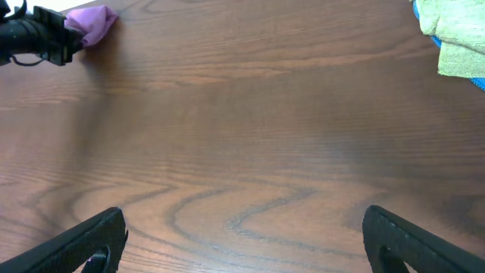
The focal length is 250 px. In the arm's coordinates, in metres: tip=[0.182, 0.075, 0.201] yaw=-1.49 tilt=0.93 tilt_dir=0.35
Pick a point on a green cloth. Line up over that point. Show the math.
Green cloth: pixel (452, 18)
Spot straight below the gripper: (304, 245)
Error right in the image ≈ 0.199 m
Error up in the image ≈ 0.237 m
Image right, in the arm's axes = (cos(yaw), sin(yaw)) = (cos(-1.49), sin(-1.49)) = (0.081, -0.997)
Image up, in the arm's axes = (-sin(yaw), cos(yaw)) = (0.997, 0.081)
Move = error right × image right + error up × image up = 0.199 × (0.081, -0.997) + 0.237 × (0.997, 0.081) = (0.252, -0.179) m
Goal = tip + move = (0.182, 0.075) + (0.252, -0.179) = (0.434, -0.104) m
Distance to move = √(0.252² + (-0.179)²) = 0.309 m
Lined up before the move (within 0.02 m)? 0.309 ≥ 0.02, so no
